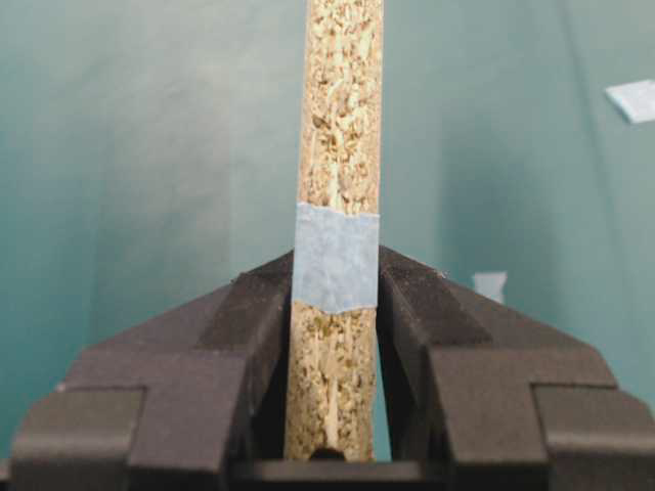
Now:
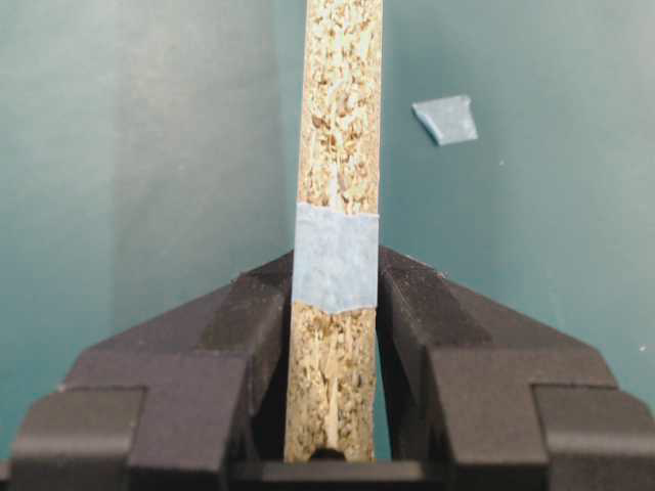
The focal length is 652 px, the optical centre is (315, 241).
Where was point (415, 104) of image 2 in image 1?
[604, 88]
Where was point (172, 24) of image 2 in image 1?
[387, 25]
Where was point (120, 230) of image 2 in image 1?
hidden
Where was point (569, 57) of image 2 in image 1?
out of view
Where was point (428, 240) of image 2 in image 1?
[624, 201]
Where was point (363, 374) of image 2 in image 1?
moved
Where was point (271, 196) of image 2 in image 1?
[485, 165]
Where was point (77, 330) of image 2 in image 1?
hidden
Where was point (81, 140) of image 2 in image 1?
hidden
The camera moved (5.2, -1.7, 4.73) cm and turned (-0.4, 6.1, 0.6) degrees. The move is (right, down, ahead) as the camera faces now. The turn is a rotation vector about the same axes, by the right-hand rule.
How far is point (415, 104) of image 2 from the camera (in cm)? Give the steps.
In image 1: (604, 88)
Lens distortion: small
Corrected for the turn = (604, 88) rotated by (0.4, -6.1, -0.6) degrees = (523, 87)
Shift in x = 523 - 415 = 108 px
Pixels from centre = 523 - 315 = 208 px
Depth = (focal length * move right - pixels from centre * move ahead) / shift = (652 * 5.2 - 208 * 4.73) / 108 = (3390.4 - 983.84) / 108 = 2406.56 / 108 = 22.3 cm
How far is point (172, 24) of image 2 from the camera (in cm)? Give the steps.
In image 1: (387, 25)
Lens distortion: small
Corrected for the turn = (387, 25) rotated by (0.4, -6.1, -0.6) degrees = (315, 21)
Shift in x = 315 - 172 = 143 px
Pixels from centre = 315 - 315 = 0 px
Depth = (focal length * move right - pixels from centre * move ahead) / shift = (652 * 5.2 - 0 * 4.73) / 143 = (3390.4 - 0) / 143 = 3390.4 / 143 = 23.7 cm
